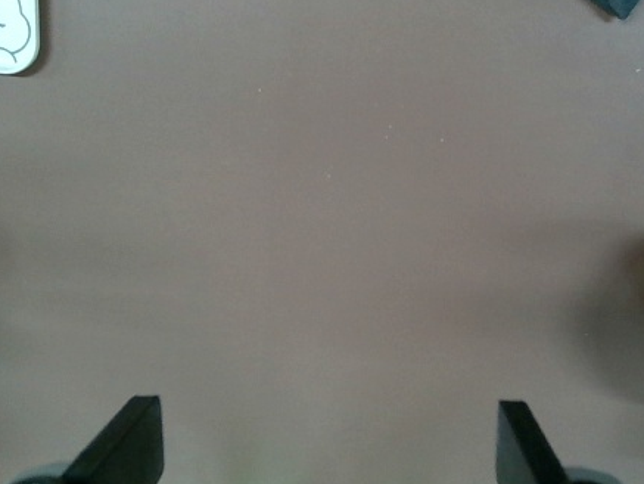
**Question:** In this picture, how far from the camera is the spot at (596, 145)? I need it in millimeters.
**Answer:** Close to 529 mm.

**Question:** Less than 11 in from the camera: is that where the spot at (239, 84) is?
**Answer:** No.

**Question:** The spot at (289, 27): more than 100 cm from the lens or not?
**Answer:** No.

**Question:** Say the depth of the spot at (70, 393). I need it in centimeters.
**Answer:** About 68.8 cm from the camera.

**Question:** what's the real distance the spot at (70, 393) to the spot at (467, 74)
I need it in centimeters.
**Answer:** I get 56.3 cm.

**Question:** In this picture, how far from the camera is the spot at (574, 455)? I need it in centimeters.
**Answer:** It's about 63.6 cm away.

